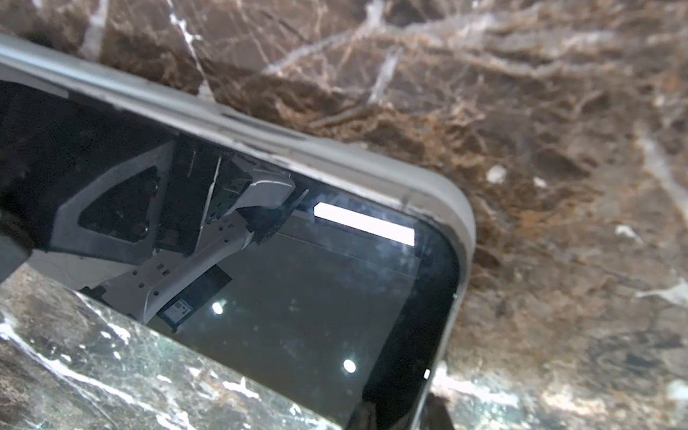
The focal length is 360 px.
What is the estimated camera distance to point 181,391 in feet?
0.539

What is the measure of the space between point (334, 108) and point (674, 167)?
7.0cm

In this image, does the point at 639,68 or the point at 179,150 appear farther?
the point at 179,150

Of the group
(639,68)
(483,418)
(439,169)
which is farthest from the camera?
(483,418)

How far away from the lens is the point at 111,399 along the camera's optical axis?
19.3 centimetres

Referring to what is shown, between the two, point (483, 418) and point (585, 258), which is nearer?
point (585, 258)

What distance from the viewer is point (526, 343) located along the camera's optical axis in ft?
0.286

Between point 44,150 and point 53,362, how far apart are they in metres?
0.138

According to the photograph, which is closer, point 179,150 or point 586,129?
point 586,129

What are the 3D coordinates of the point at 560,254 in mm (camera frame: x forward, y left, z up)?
(75, -49, -8)

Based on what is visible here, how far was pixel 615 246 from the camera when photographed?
6.9 centimetres

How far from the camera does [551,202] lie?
2.79 inches

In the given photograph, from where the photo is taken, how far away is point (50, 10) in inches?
4.19

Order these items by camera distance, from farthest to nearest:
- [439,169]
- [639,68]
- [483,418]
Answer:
[483,418]
[439,169]
[639,68]

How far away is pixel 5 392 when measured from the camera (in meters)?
0.243

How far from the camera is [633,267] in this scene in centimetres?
6.9

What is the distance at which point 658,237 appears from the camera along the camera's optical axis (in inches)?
2.54

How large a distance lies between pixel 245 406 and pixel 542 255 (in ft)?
0.417

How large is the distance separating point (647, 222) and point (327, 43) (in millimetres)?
75

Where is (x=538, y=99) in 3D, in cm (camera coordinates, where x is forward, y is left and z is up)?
(6.5, -3.8, 2.1)

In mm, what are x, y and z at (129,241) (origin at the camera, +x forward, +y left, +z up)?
(109, 58, -7)

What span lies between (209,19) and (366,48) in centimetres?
3.8
